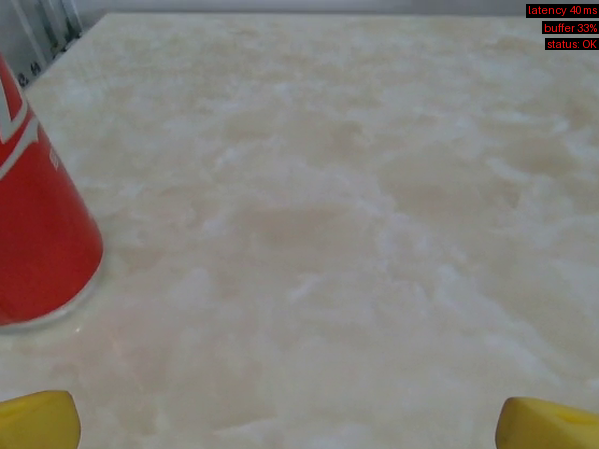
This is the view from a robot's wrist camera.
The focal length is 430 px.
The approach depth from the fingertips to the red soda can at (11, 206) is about 0.066m.
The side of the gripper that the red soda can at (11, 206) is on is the left.
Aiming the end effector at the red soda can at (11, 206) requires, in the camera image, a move up.
